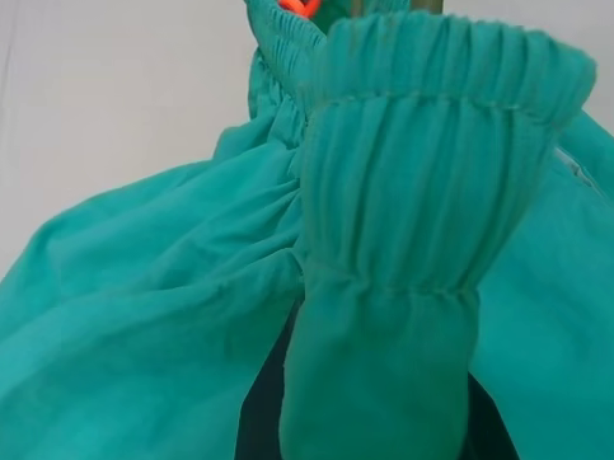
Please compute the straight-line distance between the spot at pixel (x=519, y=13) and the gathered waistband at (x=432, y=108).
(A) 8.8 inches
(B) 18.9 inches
A
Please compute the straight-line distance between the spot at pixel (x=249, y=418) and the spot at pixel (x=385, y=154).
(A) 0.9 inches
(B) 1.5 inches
B
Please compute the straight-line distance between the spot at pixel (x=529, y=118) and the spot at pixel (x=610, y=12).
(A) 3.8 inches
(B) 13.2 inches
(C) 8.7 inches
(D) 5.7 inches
C
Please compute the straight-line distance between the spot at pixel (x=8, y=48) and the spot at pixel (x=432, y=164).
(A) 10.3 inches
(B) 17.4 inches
B
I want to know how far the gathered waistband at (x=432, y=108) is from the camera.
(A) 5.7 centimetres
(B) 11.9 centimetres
A
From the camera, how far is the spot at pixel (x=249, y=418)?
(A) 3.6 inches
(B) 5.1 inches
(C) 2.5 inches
C
